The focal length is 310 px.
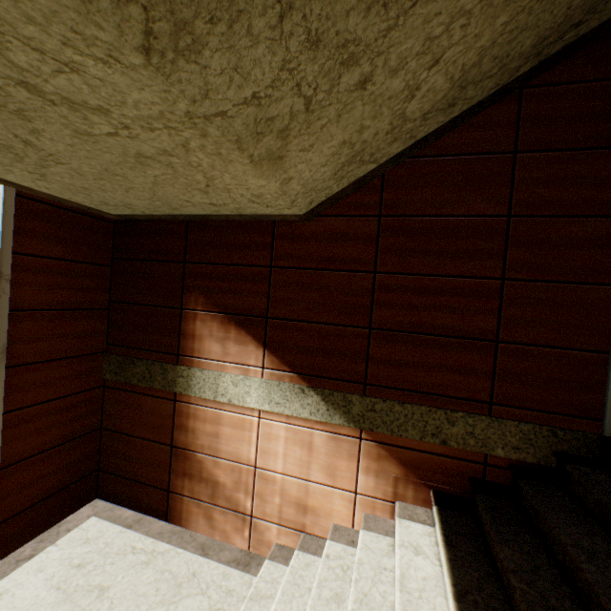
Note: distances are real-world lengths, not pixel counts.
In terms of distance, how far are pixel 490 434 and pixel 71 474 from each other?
418 centimetres

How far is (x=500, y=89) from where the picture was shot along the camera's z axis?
7.47ft

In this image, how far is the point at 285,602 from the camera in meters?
2.23

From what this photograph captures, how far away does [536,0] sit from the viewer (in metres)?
1.59

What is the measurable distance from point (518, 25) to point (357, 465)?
10.7 feet

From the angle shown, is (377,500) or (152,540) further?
(152,540)

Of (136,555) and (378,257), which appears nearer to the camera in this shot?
(378,257)

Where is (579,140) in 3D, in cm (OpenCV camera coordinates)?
(206, -124, 230)

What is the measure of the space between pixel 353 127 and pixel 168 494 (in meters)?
3.92

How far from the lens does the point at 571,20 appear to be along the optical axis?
189 centimetres

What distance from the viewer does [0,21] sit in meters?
0.89

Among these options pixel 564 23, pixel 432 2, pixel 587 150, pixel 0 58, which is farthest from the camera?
pixel 587 150

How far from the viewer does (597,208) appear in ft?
7.44

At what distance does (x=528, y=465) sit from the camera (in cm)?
239

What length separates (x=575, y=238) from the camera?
90.8 inches

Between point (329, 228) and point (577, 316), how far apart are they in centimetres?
206

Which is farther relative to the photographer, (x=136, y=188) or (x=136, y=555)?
(x=136, y=555)

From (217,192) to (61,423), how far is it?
2.93 meters

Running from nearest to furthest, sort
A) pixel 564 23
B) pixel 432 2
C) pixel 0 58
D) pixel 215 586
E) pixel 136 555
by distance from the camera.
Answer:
pixel 0 58, pixel 432 2, pixel 564 23, pixel 215 586, pixel 136 555

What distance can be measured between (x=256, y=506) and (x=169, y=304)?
89.6 inches

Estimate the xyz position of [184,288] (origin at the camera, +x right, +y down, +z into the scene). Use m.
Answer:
(-1.30, -0.18, 3.29)

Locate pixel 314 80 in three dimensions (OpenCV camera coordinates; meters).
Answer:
(0.04, -1.03, 1.40)

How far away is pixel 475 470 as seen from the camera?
2.50 m
